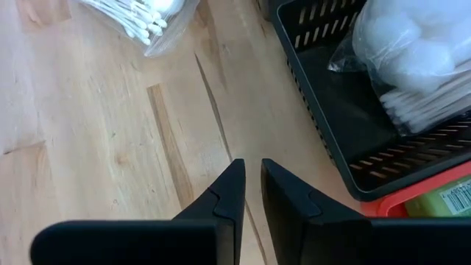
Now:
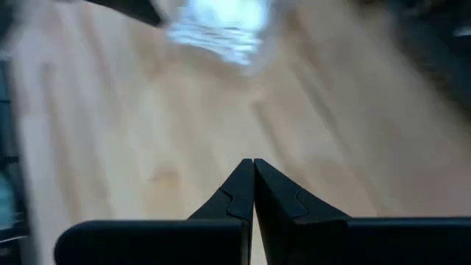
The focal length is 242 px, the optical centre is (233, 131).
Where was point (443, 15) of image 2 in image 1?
[319, 49]
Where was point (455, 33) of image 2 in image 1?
[327, 67]
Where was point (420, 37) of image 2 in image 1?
[302, 62]
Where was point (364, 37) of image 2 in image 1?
[262, 49]
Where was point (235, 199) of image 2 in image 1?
on the gripper
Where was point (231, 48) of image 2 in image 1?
[135, 23]
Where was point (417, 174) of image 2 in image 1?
hidden
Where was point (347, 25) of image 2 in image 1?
[251, 34]
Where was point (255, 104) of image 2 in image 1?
[152, 87]
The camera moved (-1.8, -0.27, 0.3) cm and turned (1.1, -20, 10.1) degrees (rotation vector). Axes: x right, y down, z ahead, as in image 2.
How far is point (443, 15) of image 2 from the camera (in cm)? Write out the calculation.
Same point in image 1: (319, 49)
Lens distortion: small
Without the rotation = (319, 49) rotated by (-1.1, 20, -10.1) degrees = (411, 13)
Shift in x = 411 - 443 = -32 px
Pixels from centre = 411 - 233 = 178 px
Depth = (focal length × move right - pixels from centre × move ahead) / shift = (242 × (-1.8) - 178 × 0.3) / (-32) = (-435.6 - 53.4) / (-32) = -489 / (-32) = 15.3 cm
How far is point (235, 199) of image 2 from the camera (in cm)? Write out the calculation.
Same point in image 1: it moves with the camera, so can't triangulate
Depth by eye ≈ 6.9 cm
